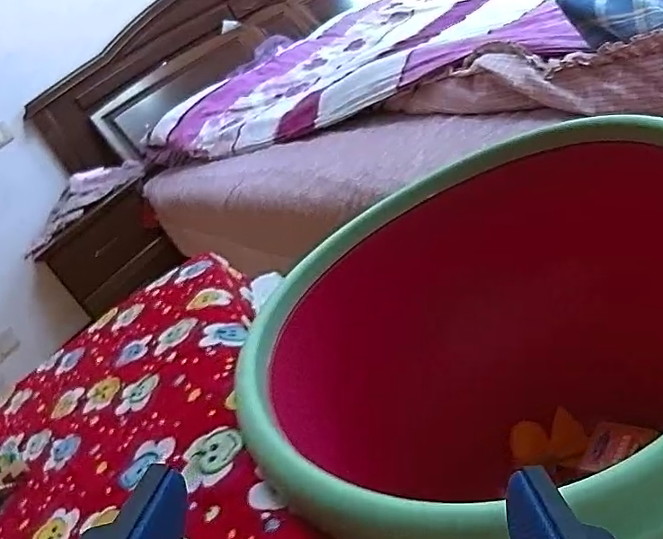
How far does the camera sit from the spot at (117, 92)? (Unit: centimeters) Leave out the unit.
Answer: 204.7
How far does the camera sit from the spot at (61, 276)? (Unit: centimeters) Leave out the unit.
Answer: 174.2
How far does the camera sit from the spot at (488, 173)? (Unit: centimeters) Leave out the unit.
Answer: 32.1
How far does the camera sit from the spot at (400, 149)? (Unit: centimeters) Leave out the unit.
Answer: 84.2
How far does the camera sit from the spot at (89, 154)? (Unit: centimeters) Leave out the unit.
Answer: 203.0
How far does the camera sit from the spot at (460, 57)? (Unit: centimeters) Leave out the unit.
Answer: 78.7
